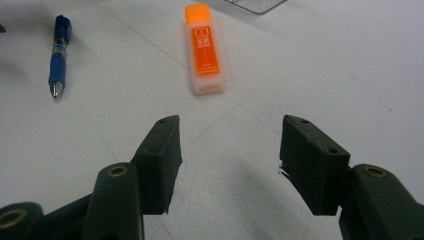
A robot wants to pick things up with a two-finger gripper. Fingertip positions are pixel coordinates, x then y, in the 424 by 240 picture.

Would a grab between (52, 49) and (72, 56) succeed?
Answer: No

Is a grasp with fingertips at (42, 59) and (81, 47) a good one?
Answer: Yes

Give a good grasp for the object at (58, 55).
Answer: [[46, 57], [78, 48]]

